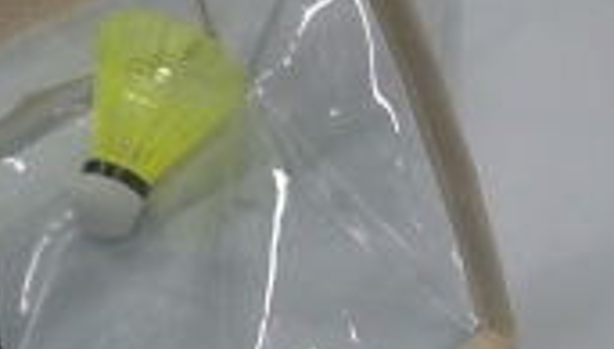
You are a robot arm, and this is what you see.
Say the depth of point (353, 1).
It's 39.5cm away.
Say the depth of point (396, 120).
It's 32.6cm away.
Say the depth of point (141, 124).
It's 30.5cm away.
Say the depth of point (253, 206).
It's 30.0cm away.
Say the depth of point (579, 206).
It's 28.0cm away.
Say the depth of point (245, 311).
It's 26.4cm away.
